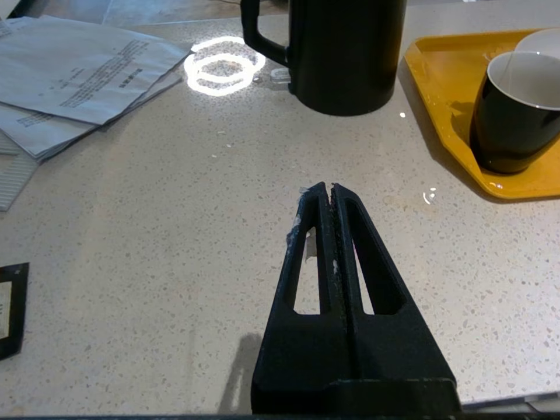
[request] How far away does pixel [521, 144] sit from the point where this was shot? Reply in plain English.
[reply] The distance between the lens and pixel [521, 144] is 34.7 cm.
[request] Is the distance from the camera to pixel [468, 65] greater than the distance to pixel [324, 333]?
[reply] yep
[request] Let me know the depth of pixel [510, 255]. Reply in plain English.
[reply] The depth of pixel [510, 255] is 33.7 cm.
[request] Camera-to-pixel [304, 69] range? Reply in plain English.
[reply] The image puts pixel [304, 69] at a depth of 44.7 cm.
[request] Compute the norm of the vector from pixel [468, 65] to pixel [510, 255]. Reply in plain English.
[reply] Taking depth into account, pixel [468, 65] and pixel [510, 255] are 30.7 cm apart.
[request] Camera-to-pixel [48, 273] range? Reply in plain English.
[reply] Pixel [48, 273] appears at a camera distance of 35.6 cm.
